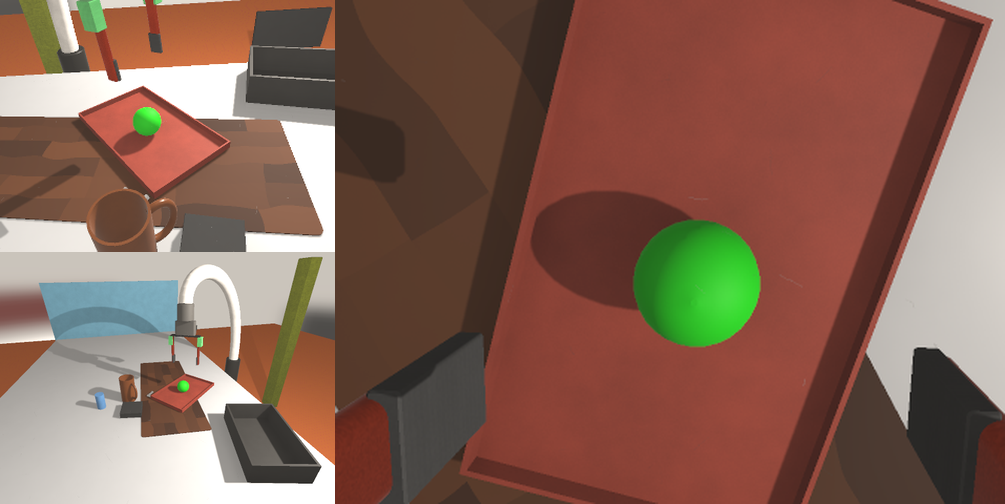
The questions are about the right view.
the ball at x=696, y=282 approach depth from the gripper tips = 9 cm
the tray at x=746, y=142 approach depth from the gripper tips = 14 cm
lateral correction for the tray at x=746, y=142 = Right
